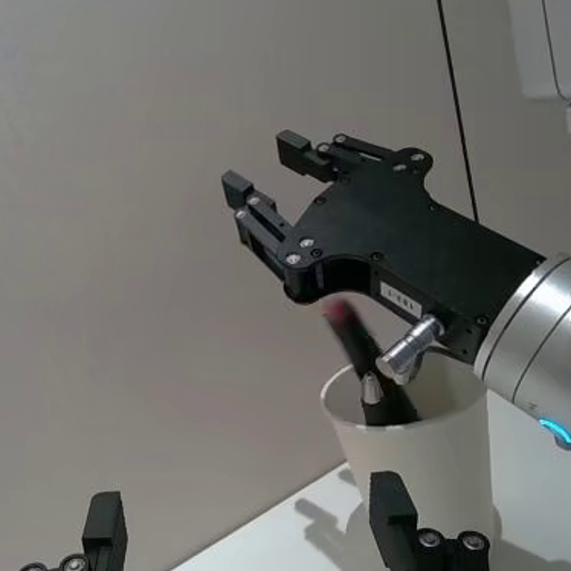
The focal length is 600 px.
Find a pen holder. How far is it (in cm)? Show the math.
Pixel: (440, 452)
Endpoints: (348, 457), (489, 444)
Size in the image = √((489 − 348)² + (457 − 444)²) = 142 px
True size ≈ 7.2 cm
Depth = focal length × true size ÷ size in the image = 600 × 7.2 ÷ 142 = 30.4 cm
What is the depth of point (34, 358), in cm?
36.0
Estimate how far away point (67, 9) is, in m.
0.34
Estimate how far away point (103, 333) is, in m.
0.38
